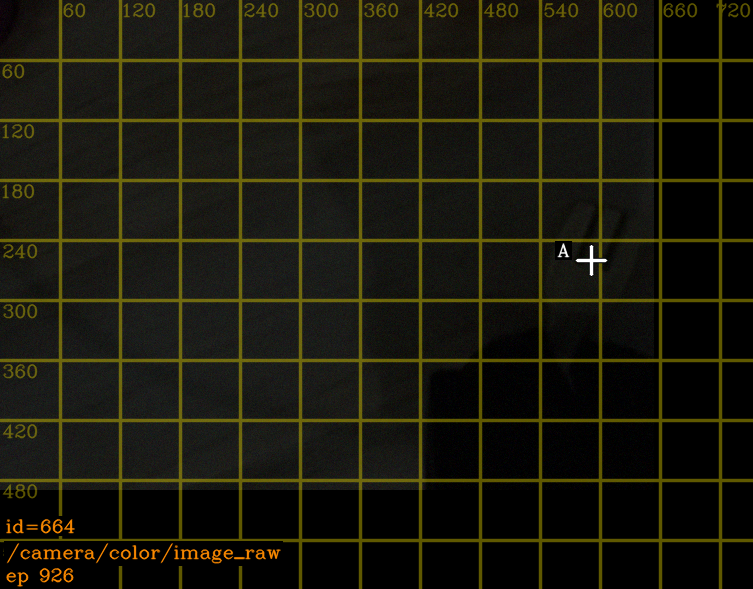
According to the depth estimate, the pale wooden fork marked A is 20 centimeters from the camera.
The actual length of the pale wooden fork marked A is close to 5 centimeters.
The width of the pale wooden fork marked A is 3 centimeters.
